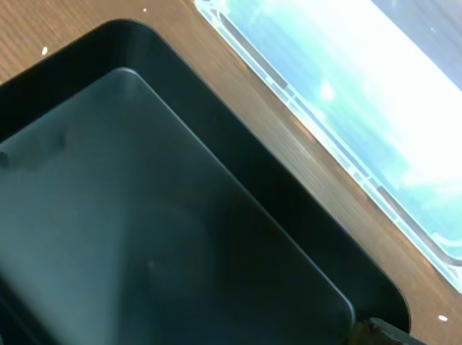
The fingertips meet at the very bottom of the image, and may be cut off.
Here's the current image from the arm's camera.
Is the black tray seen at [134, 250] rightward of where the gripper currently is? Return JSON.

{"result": false}

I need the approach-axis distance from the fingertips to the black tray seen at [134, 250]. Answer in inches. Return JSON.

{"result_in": 5.7}

